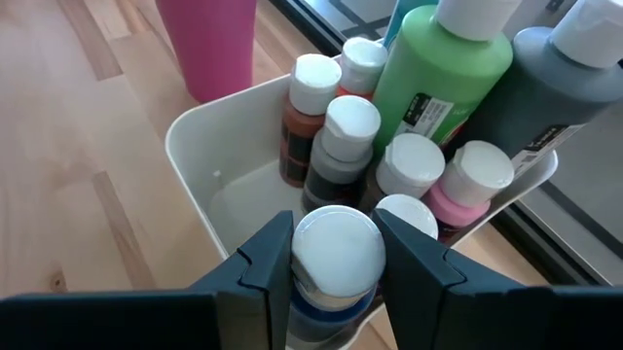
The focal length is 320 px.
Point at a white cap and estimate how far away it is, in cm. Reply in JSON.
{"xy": [316, 71], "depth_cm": 16.8}
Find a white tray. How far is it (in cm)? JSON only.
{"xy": [224, 135], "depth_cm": 19.8}
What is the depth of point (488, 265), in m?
0.23
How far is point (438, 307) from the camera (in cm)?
6.6
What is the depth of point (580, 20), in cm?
12.0
